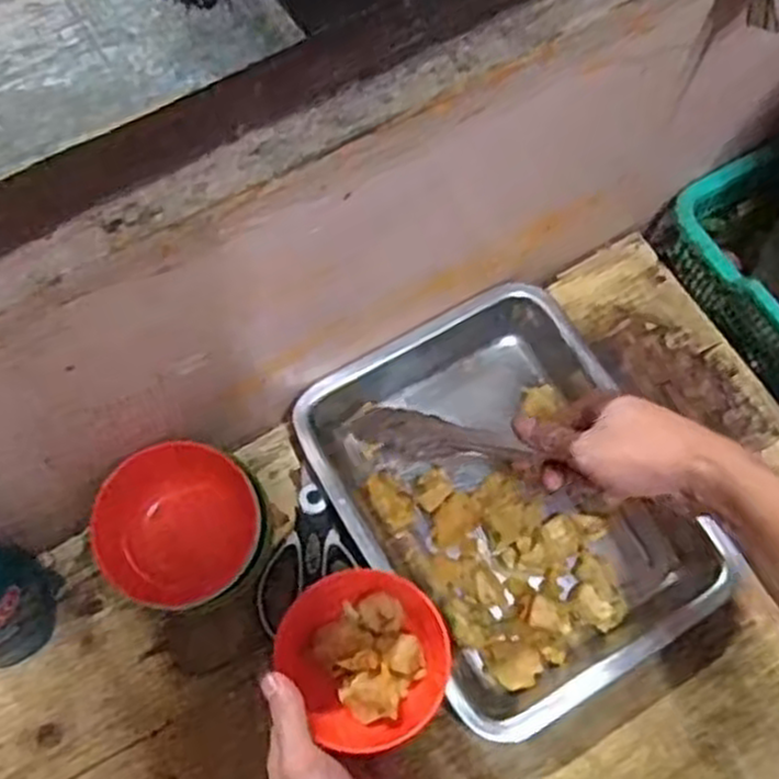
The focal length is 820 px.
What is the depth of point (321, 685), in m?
0.515
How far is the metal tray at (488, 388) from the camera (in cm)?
64.1
